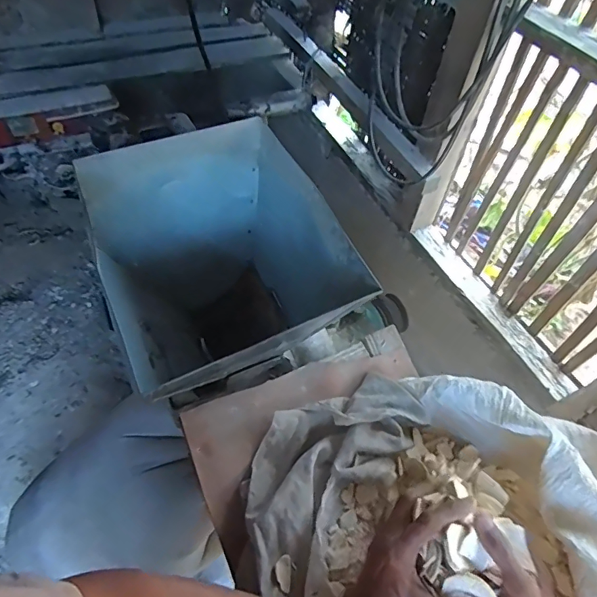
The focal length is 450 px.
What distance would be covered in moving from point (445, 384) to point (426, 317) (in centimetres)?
82.7

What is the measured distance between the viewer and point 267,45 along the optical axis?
1.736 m

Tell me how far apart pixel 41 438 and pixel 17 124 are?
1.027 metres

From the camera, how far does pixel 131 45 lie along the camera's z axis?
1.668 metres

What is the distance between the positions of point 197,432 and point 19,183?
1.776 metres

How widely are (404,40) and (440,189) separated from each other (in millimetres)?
377

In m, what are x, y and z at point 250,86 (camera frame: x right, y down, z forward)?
(-0.188, -0.832, 1.790)

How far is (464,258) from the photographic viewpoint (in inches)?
51.27

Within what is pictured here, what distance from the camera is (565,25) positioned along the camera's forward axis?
798 millimetres

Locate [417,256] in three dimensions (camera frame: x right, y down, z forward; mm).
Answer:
(357, -125, 1366)

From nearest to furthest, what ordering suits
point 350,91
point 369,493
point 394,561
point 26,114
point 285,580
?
point 394,561, point 285,580, point 369,493, point 350,91, point 26,114

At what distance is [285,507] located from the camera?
1.557 ft

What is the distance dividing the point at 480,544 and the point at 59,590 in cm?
33.6

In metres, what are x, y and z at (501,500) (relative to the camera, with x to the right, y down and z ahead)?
(0.203, 0.202, 0.455)

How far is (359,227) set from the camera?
5.024ft

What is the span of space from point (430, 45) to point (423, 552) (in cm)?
111.1

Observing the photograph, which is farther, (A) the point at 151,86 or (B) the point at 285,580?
(A) the point at 151,86

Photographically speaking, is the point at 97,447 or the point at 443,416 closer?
the point at 443,416

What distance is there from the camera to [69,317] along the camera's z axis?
158.6 centimetres

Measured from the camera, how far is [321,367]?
580mm

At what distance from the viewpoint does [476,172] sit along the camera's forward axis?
1123 millimetres

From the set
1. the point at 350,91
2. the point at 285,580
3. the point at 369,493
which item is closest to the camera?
the point at 285,580
